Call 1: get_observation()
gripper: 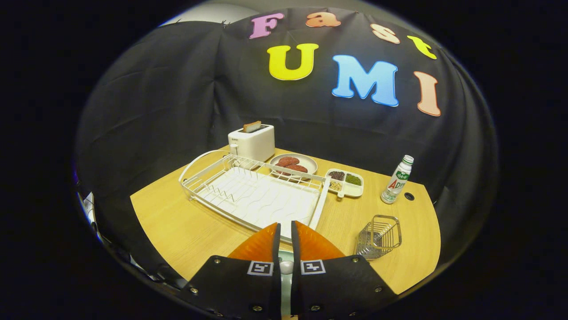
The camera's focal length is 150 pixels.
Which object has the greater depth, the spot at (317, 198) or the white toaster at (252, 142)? the white toaster at (252, 142)
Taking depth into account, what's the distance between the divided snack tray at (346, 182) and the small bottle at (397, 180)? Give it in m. 0.200 m
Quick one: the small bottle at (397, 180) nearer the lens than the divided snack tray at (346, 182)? yep
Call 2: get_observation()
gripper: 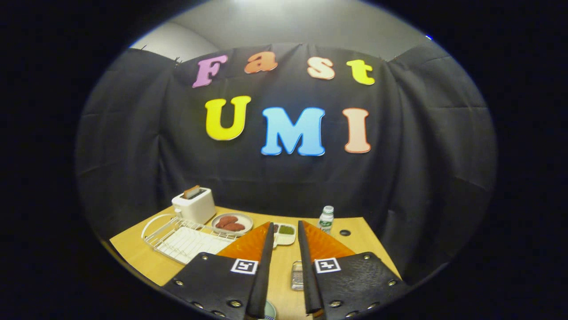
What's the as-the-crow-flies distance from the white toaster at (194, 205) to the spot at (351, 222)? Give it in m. 0.775 m
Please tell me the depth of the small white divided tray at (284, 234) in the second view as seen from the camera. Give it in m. 0.560 m
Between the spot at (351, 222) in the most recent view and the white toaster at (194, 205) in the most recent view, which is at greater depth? the spot at (351, 222) in the most recent view
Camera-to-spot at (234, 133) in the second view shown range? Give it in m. 0.783 m
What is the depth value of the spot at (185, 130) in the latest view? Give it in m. 0.785 m
